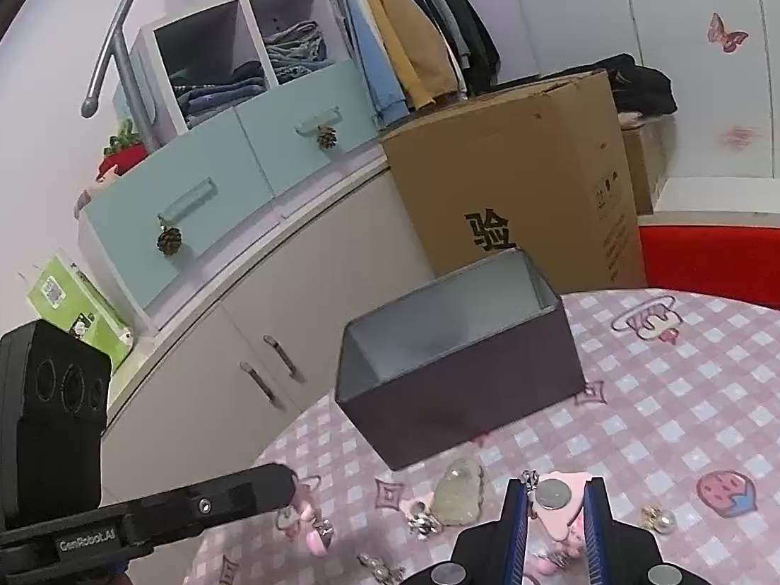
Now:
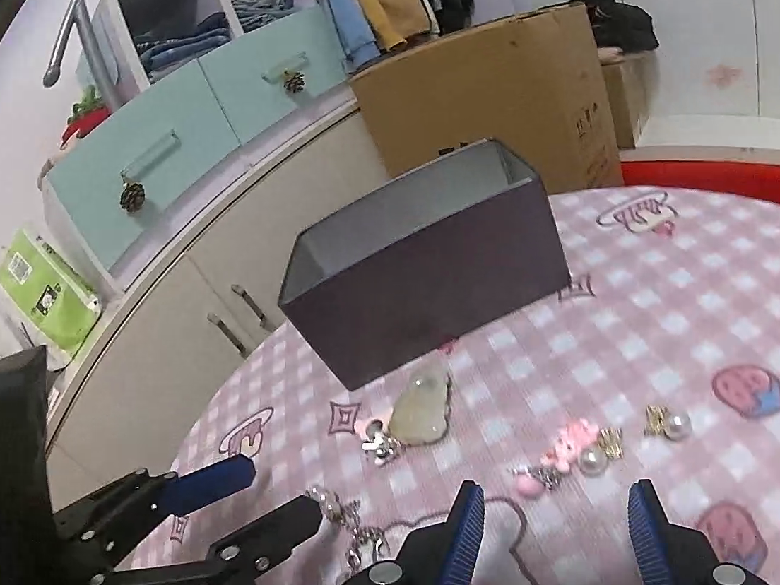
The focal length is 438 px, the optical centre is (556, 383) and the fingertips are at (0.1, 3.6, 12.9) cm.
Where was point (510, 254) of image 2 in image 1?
[535, 366]
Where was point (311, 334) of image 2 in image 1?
[362, 424]
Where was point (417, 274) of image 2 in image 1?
[456, 382]
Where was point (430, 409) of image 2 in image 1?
[466, 497]
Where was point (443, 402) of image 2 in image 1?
[476, 491]
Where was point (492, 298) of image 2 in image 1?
[518, 401]
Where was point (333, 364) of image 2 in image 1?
[379, 449]
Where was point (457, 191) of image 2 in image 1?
[489, 294]
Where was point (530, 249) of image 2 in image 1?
[551, 362]
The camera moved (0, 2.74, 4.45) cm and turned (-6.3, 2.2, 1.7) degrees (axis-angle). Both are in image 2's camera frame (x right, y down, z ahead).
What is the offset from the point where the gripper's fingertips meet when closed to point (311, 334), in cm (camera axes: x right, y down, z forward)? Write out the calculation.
Same point in image 1: (362, 424)
Lens distortion: too large to triangulate
Depth by eye ~ 19.7 cm
Right of the camera ~ -12.5 cm
Down from the camera ~ -2.5 cm
From the fingertips = (right, down, depth) - fingertips = (-12.5, -2.5, 19.7) - (0.1, 3.6, 12.9) = (-12.6, -6.1, 6.8) cm
Between the fingers? no
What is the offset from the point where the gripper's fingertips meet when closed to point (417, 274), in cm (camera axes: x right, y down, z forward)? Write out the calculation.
Same point in image 1: (456, 382)
Lens distortion: too large to triangulate
Depth by eye ~ 20.0 cm
Right of the camera ~ -6.7 cm
Down from the camera ~ -5.3 cm
From the fingertips = (right, down, depth) - fingertips = (-6.7, -5.3, 20.0) - (0.1, 3.6, 12.9) = (-6.8, -8.9, 7.1) cm
Between the fingers? no
